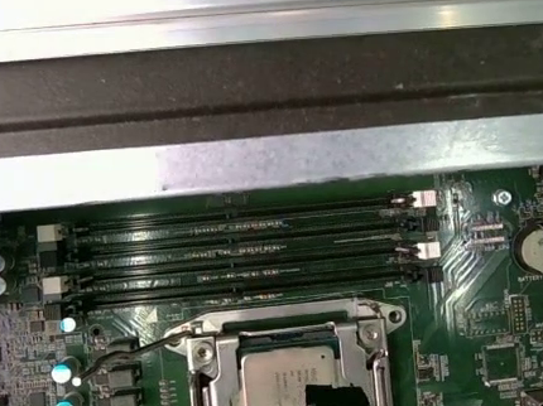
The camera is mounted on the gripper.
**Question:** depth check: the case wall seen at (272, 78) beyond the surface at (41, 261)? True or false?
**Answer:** False.

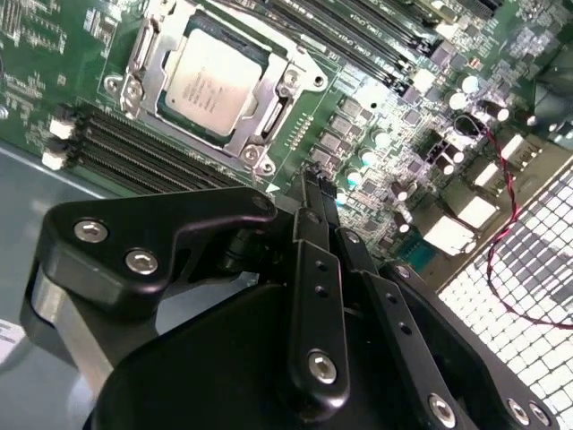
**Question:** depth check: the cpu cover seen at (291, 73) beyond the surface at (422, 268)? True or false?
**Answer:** False.

